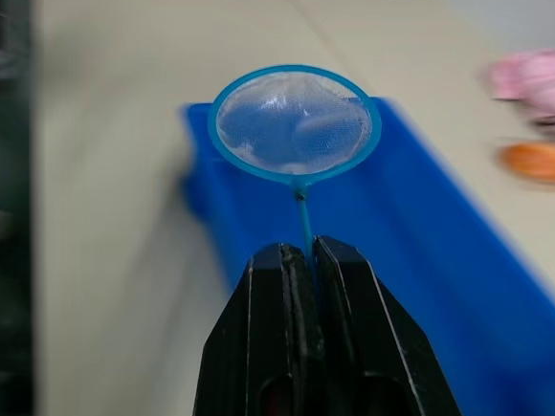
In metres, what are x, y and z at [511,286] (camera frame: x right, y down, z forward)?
(0.158, 0.053, 0.250)

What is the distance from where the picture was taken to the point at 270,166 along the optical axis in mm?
155

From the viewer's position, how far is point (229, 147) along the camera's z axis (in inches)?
6.29

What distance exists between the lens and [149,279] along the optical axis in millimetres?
257

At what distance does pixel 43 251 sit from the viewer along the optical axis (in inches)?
10.01

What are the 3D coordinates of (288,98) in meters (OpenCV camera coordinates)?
(0.005, -0.051, 0.175)

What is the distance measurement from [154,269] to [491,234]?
237 mm

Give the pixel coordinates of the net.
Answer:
(294, 121)

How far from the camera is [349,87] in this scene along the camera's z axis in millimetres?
176

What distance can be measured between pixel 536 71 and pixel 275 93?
22.93 inches

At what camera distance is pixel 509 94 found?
572 millimetres

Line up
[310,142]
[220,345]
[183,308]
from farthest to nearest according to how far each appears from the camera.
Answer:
[183,308] → [310,142] → [220,345]

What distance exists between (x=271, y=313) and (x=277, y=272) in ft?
0.04

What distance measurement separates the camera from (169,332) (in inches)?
9.36

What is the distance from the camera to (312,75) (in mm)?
182

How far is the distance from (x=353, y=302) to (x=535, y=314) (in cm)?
23.8

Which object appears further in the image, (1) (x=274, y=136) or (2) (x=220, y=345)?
(1) (x=274, y=136)

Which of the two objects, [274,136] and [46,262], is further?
[46,262]
